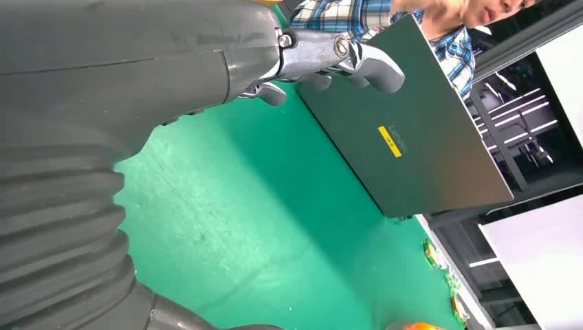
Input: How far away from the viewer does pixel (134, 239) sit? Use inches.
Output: about 7.2 in
